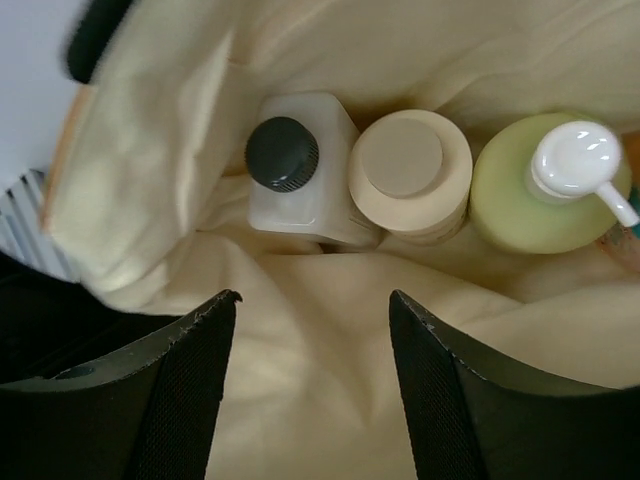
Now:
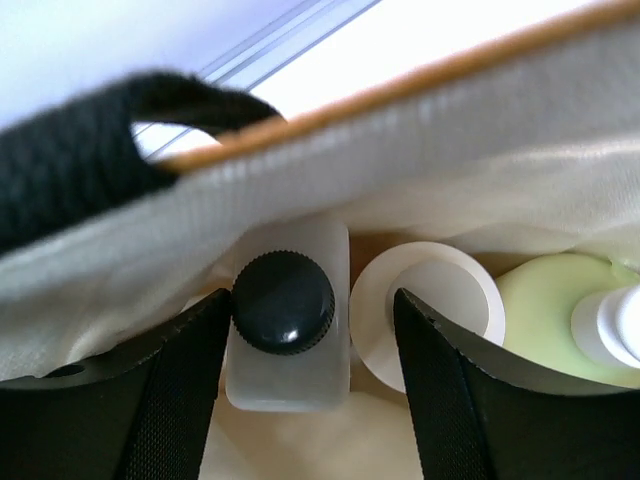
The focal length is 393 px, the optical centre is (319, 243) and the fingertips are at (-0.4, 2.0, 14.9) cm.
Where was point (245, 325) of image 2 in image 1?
[254, 169]
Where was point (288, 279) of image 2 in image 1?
[284, 139]
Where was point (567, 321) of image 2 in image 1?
[521, 170]
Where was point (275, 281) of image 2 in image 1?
[275, 140]
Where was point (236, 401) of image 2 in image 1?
[255, 224]
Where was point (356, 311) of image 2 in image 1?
[351, 166]
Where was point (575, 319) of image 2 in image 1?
[526, 167]
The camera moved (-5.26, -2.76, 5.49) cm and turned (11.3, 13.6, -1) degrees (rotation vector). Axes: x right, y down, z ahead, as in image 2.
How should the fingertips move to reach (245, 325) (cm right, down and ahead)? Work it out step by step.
In image 1: (254, 169)
Lens distortion: small
With the camera's turn undone = (254, 169) rotated by (-11.3, -13.6, 1) degrees = (155, 243)
Disparity in x = 155 - 245 = -90 px
Pixels from centre = 155 - 319 = -164 px
Depth = (focal length * move right - pixels from centre * move ahead) / disparity = (393 * (-5.26) - (-164) * 5.49) / (-90) = (-2067.18 - (-900.36)) / (-90) = -1166.82 / (-90) = 13.0 cm
Right of the camera = (x - centre x) * depth / focal length = (245 - 319) * 13.0 / 393 = -2.4 cm
Down from the camera = (y - centre y) * depth / focal length = (325 - 243) * 13.0 / 393 = 2.7 cm
From the fingertips = (right, down, depth) - fingertips = (-2.4, 2.7, 13.0) - (-0.4, 2.0, 14.9) = (-2.0, 0.7, -1.9) cm
Is that point where the fingertips would close? maybe
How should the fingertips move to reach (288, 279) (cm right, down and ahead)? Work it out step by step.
In image 1: (284, 139)
Lens distortion: small
With the camera's turn undone = (284, 139) rotated by (-11.3, -13.6, 1) degrees = (190, 215)
Disparity in x = 190 - 288 = -98 px
Pixels from centre = 190 - 319 = -129 px
Depth = (focal length * move right - pixels from centre * move ahead) / disparity = (393 * (-5.26) - (-129) * 5.49) / (-98) = (-2067.18 - (-708.21)) / (-98) = -1358.97 / (-98) = 13.9 cm
Right of the camera = (x - centre x) * depth / focal length = (288 - 319) * 13.9 / 393 = -1.1 cm
Down from the camera = (y - centre y) * depth / focal length = (279 - 243) * 13.9 / 393 = 1.3 cm
From the fingertips = (right, down, depth) - fingertips = (-1.1, 1.3, 13.9) - (-0.4, 2.0, 14.9) = (-0.7, -0.7, -1.0) cm
Is that point where the fingertips would close? maybe
